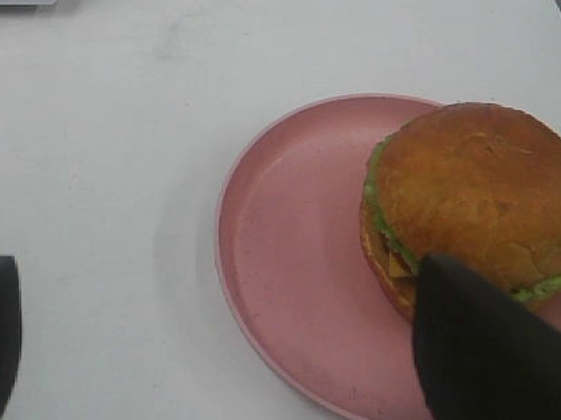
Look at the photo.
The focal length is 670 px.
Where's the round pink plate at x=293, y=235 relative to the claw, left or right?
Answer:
right
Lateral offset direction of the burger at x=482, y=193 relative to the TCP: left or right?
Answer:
right
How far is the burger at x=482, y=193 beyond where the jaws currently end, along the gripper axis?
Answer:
16.4 cm
